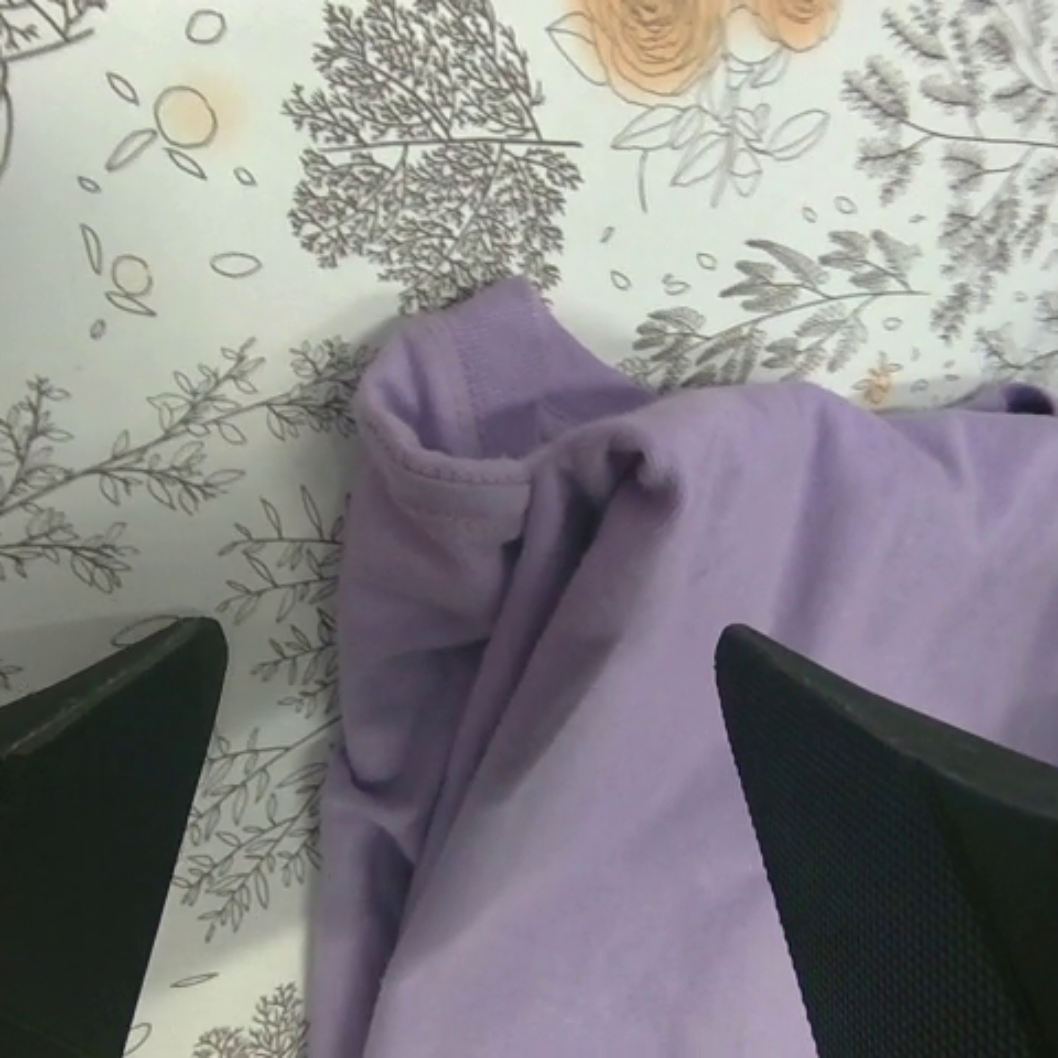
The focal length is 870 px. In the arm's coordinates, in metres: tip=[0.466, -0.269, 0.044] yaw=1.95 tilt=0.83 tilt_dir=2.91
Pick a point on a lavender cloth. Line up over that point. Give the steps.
Lavender cloth: at (543, 887)
Where the gripper would land: (418, 617)
Offset right in the picture ≈ 0.026 m
Offset up in the picture ≈ -0.064 m
Picture right, in the arm's axes = (cos(yaw), sin(yaw)) = (cos(1.95), sin(1.95)) = (-0.370, 0.929)
Picture up, in the arm's axes = (-sin(yaw), cos(yaw)) = (-0.929, -0.370)
Move = offset right × picture right + offset up × picture up = 0.026 × (-0.370, 0.929) + (-0.064) × (-0.929, -0.370) = (0.050, 0.048) m
Target = tip + move = (0.466, -0.269) + (0.050, 0.048) = (0.516, -0.221) m
Distance to move = √(0.050² + 0.048²) = 0.069 m
Lined up before moving (within 0.02 m)? 0.069 ≥ 0.02, so no
